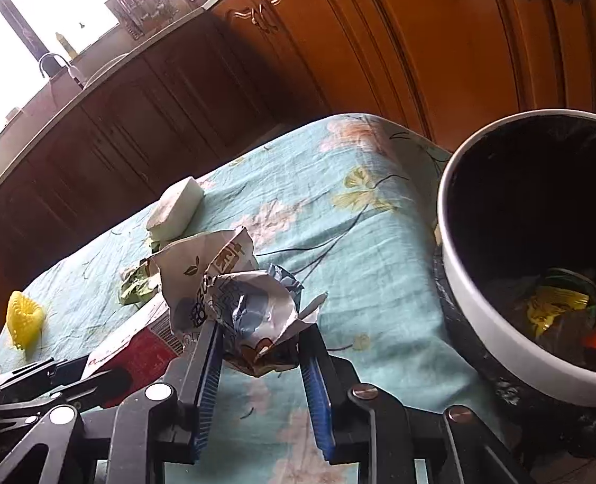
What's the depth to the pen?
This image doesn't seem to have a pen in it.
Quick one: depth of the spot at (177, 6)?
129.7 centimeters
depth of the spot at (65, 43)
118.6 centimeters
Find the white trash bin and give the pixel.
(493, 345)
